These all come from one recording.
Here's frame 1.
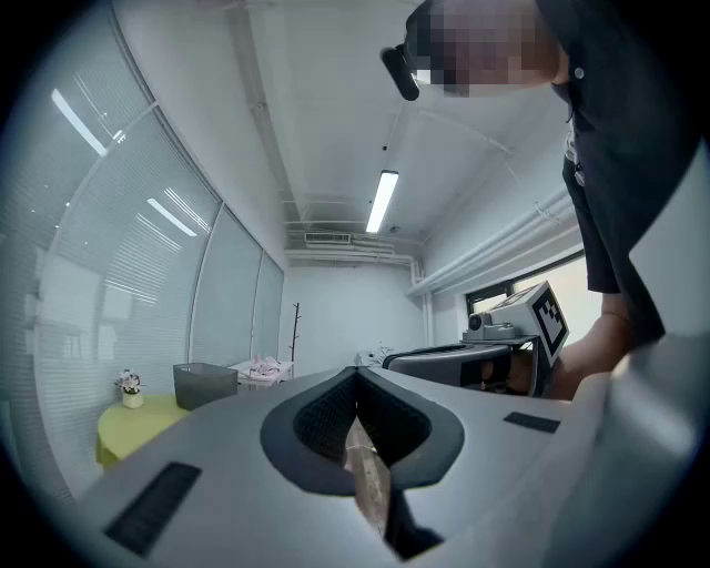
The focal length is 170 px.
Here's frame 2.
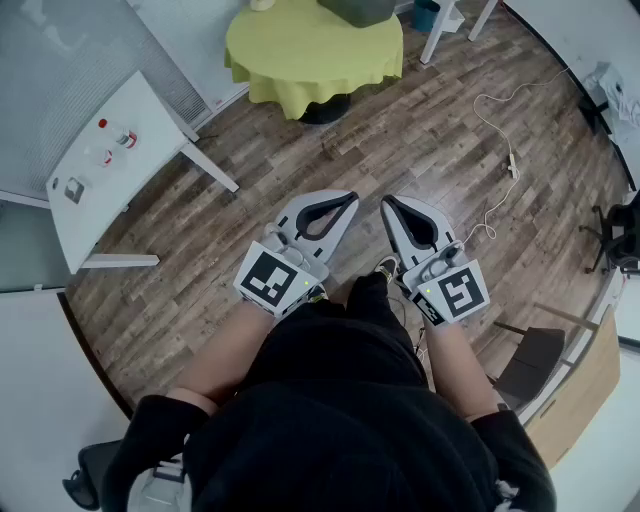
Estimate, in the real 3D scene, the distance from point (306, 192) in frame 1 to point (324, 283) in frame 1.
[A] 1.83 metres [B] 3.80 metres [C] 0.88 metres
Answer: [A]
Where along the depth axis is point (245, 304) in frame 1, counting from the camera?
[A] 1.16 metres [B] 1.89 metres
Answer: [B]
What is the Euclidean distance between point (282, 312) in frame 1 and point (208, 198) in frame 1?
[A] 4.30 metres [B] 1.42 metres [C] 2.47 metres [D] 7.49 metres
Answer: [C]
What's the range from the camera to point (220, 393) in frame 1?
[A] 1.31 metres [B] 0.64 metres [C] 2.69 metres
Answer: [B]
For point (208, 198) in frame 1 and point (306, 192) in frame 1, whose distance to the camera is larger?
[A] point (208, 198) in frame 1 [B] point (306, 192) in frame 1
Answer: [B]
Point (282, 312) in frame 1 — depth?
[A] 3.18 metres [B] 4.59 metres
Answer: [A]
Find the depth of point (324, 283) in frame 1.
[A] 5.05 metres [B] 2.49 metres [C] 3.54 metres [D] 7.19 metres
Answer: [C]
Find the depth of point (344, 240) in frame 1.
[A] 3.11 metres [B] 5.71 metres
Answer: [A]
